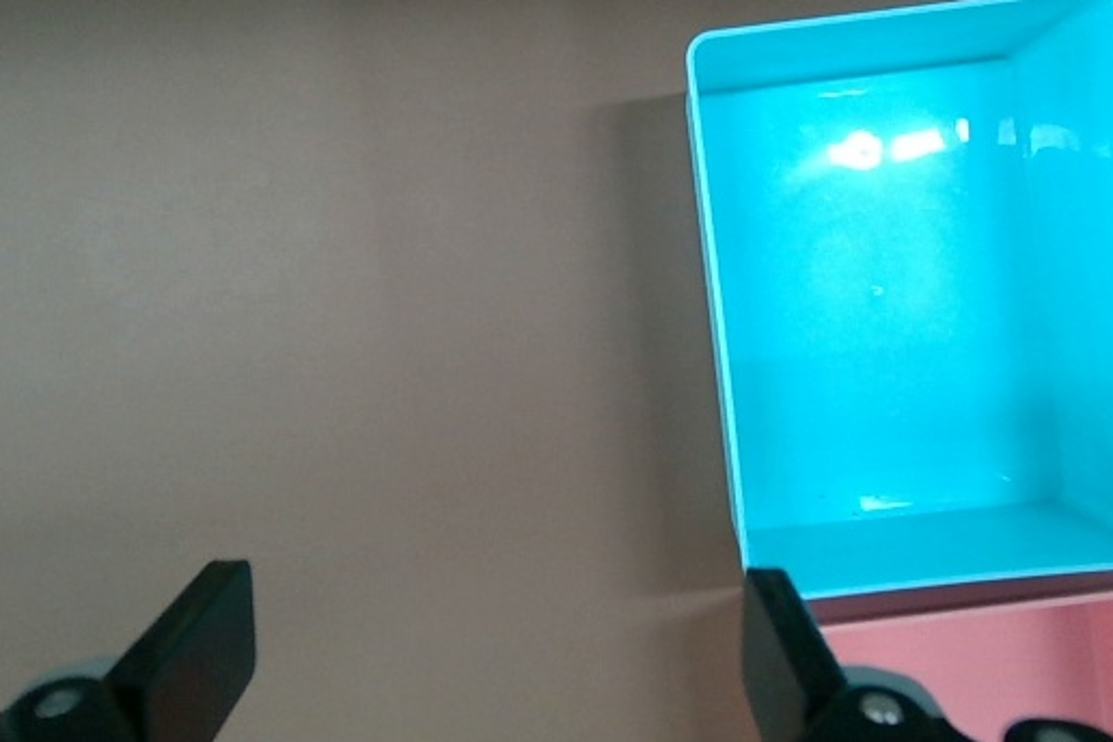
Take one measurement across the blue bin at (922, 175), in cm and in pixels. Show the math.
Physical span ≈ 31.9 cm
Opposite edges: (899, 8), (965, 580)
Span in the image = √((965 - 899)² + (580 - 8)²) = 576 px
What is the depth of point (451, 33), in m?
0.576
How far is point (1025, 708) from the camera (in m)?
0.545
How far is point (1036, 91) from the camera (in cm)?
53.5
